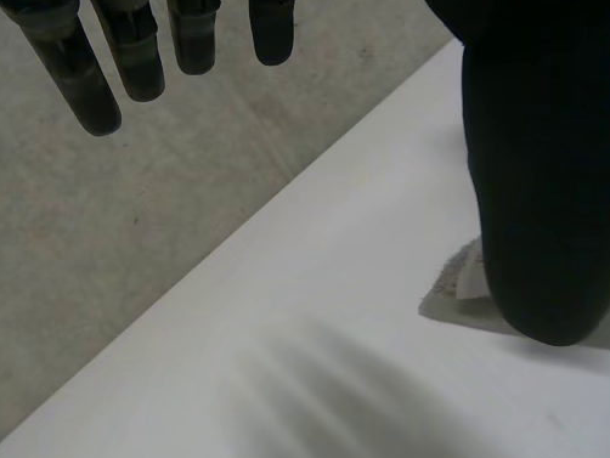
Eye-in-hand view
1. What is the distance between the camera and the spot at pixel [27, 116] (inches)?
21.4 inches
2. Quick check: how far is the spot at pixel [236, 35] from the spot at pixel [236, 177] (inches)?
7.5 inches
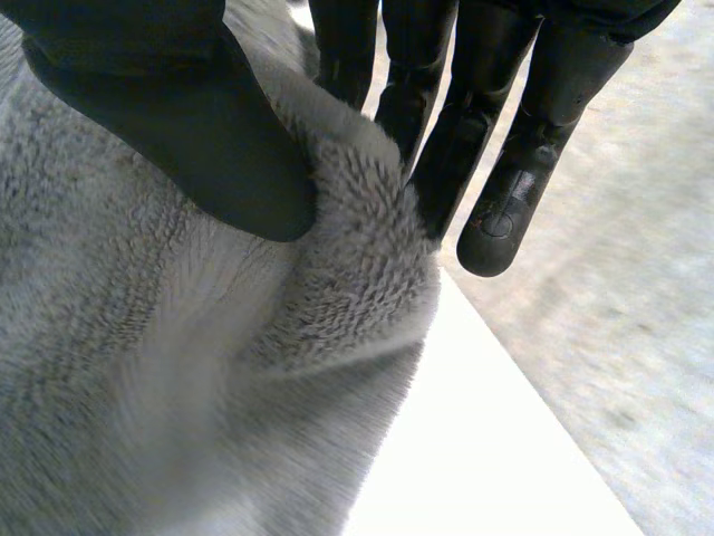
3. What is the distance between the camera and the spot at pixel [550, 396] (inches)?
24.3 inches
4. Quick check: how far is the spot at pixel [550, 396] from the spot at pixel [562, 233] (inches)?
9.2 inches
